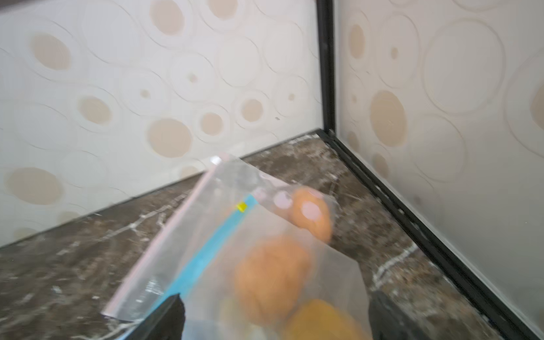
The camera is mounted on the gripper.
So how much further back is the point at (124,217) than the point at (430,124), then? Roughly 19.5 cm.
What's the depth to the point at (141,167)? Roughly 59.3 cm from the viewpoint.
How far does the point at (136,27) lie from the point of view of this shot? The camera is 44.5 cm from the point at (136,27).
